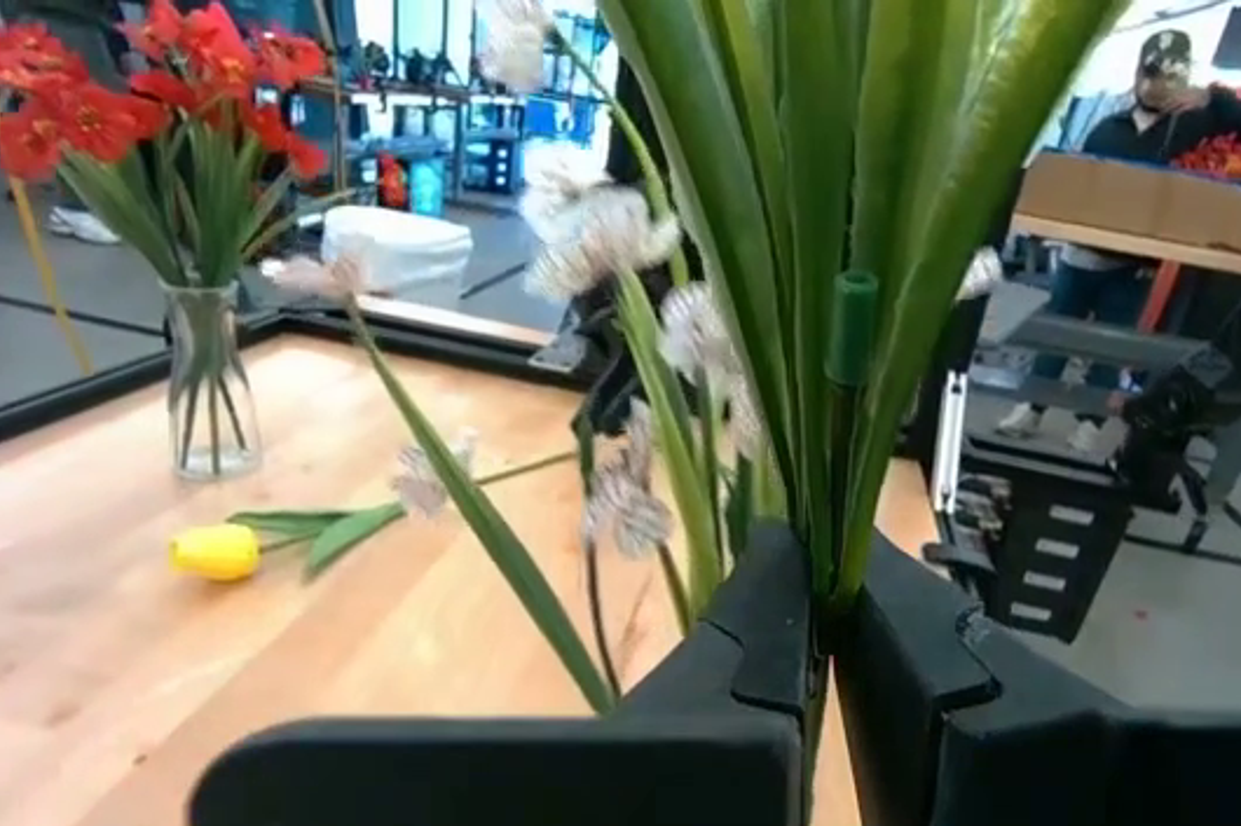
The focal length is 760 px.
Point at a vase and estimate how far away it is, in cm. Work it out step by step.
Position in the image: (211, 413)
Opposite edges: (202, 288), (218, 479)
Span in pixels = sqrt((218 - 202)^2 + (479 - 288)^2) = 192 px
True span ≈ 14.6 cm
Depth = focal length * true span / span in pixels = 760 * 14.6 / 192 = 57.8 cm
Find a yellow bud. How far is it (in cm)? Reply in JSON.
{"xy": [211, 551], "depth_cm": 45.0}
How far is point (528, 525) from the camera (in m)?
0.595
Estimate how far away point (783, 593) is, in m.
0.080
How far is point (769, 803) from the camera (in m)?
0.037
